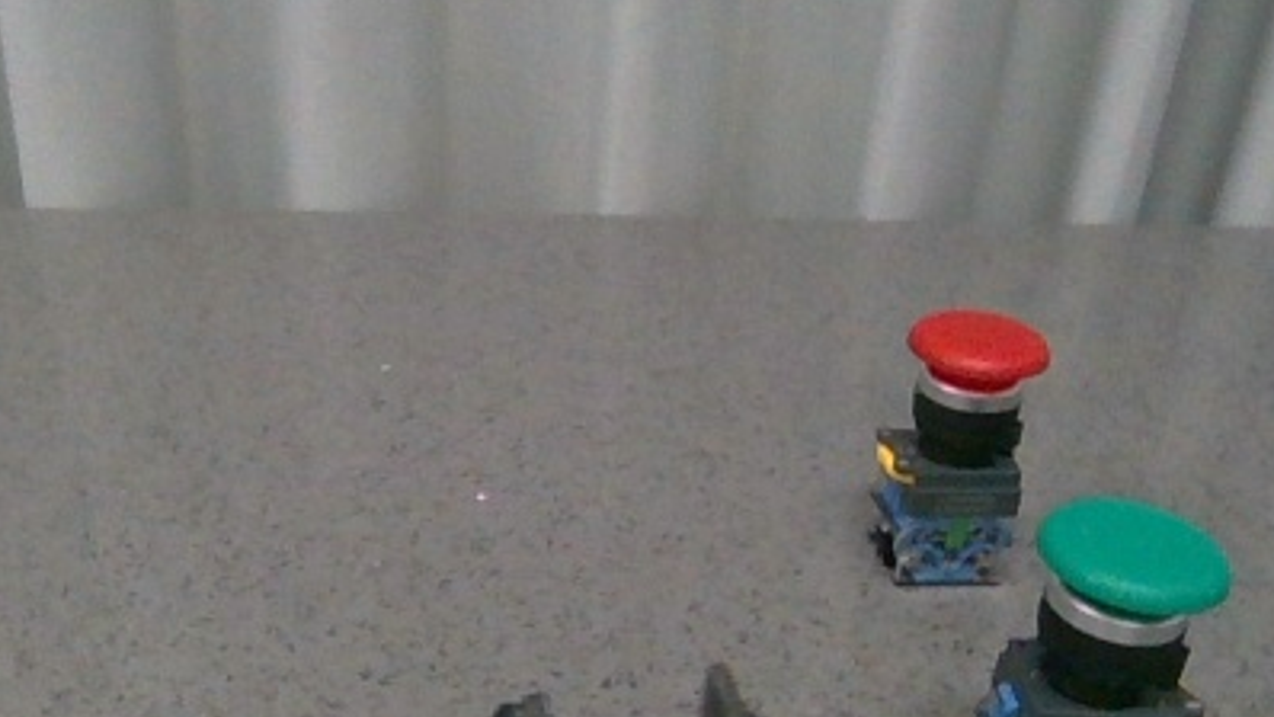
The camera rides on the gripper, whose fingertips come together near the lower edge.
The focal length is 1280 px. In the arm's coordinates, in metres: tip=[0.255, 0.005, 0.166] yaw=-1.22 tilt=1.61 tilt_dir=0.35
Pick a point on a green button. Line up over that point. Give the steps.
Green button: at (1134, 558)
Going straight down, the gripper lands: below the image
Error right in the image ≈ 0.128 m
Error up in the image ≈ 0.145 m
Image right, in the arm's axes = (cos(yaw), sin(yaw)) = (cos(-1.22), sin(-1.22)) = (0.344, -0.939)
Image up, in the arm's axes = (-sin(yaw), cos(yaw)) = (0.939, 0.344)
Move = error right * image right + error up * image up = 0.128 * (0.344, -0.939) + 0.145 * (0.939, 0.344) = (0.180, -0.070) m
New position = tip + move = (0.255, 0.005) + (0.180, -0.070) = (0.435, -0.065) m
Length of the move = sqrt(0.180^2 + (-0.070)^2) = 0.193 m
Lined up to begin with (within 0.02 m)? 0.193 >= 0.02, so no
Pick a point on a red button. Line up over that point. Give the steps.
Red button: at (977, 350)
Going straight down, the gripper lands: below the image
Error right in the image ≈ 0.128 m
Error up in the image ≈ 0.244 m
Image right, in the arm's axes = (cos(yaw), sin(yaw)) = (cos(-1.22), sin(-1.22)) = (0.344, -0.939)
Image up, in the arm's axes = (-sin(yaw), cos(yaw)) = (0.939, 0.344)
Move = error right * image right + error up * image up = 0.128 * (0.344, -0.939) + 0.244 * (0.939, 0.344) = (0.273, -0.036) m
New position = tip + move = (0.255, 0.005) + (0.273, -0.036) = (0.528, -0.031) m
Length of the move = sqrt(0.273^2 + (-0.036)^2) = 0.275 m
Lined up to begin with (within 0.02 m)? 0.275 >= 0.02, so no
